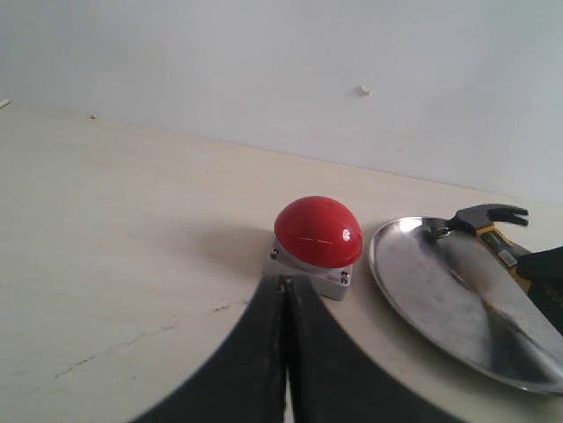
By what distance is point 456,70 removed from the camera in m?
0.606

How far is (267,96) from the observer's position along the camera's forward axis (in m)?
0.631

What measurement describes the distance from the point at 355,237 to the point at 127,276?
203mm

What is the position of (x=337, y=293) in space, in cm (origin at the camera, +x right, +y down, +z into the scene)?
(5.2, 9.2, 39.5)

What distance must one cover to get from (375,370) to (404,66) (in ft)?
1.935

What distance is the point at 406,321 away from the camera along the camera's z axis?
378mm

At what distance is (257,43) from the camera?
0.588 m

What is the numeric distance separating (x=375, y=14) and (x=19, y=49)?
1.577ft

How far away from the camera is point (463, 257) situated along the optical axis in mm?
518

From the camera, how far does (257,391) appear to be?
65 millimetres

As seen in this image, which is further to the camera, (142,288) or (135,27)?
(135,27)

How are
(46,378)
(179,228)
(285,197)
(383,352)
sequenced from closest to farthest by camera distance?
(46,378) → (383,352) → (179,228) → (285,197)

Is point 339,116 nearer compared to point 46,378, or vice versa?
point 46,378

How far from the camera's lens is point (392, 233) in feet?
1.690

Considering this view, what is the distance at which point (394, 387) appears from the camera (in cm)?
6.7

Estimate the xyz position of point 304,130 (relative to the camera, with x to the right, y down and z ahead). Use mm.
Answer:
(38, -93, 663)

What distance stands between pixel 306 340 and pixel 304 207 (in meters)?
0.289
